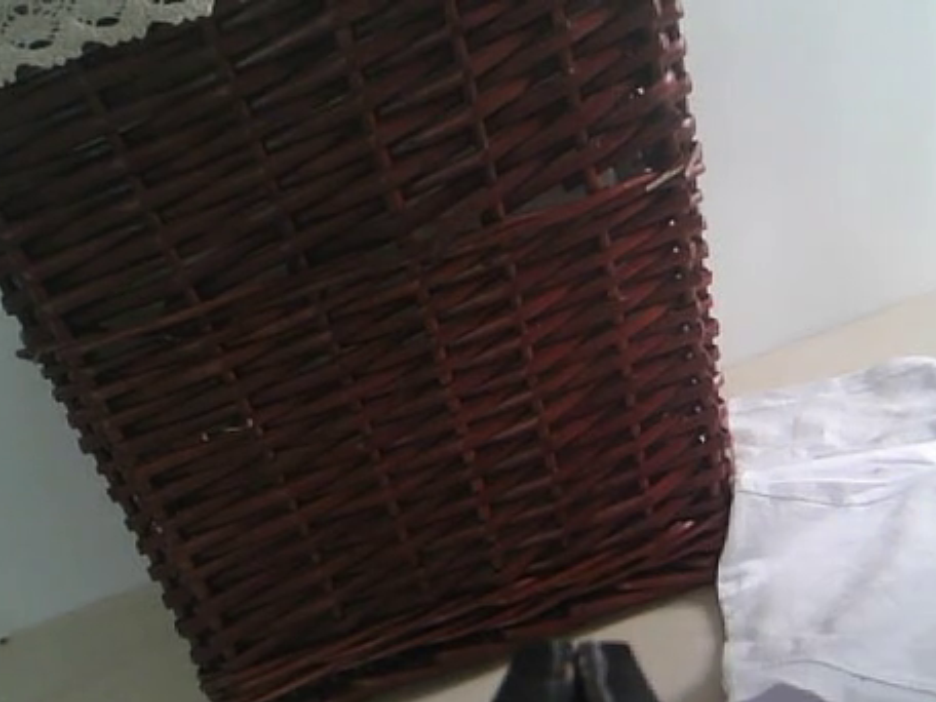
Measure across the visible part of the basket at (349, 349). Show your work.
Real size ≈ 27.4 cm
Edge pixels: (53, 386), (710, 297)
Size in pixels = sqrt((710 - 53)^2 + (386 - 297)^2) = 663 px
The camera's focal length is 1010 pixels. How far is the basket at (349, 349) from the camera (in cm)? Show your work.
Depth = focal length * real size / size in pixels = 1010 * 27.4 / 663 = 41.7 cm
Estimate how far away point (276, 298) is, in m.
0.40
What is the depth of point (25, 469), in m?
0.62
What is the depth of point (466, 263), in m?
0.41
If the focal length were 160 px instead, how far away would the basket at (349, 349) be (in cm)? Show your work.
Depth = focal length * real size / size in pixels = 160 * 27.4 / 663 = 6.6 cm
